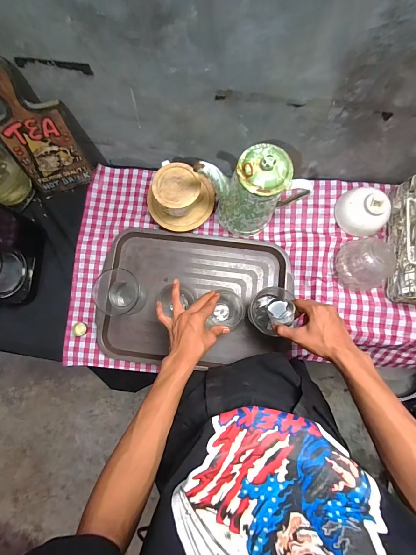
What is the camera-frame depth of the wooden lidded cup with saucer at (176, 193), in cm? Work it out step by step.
Edge pixels: (179, 162), (179, 232)
Physical span across the view ≈ 15.8 cm
Span in pixels = 232 - 162 = 70 px
Focal length ≈ 270 px
Distance = focal length * physical span / span in pixels = 270 * 15.8 / 70 = 60.9 cm
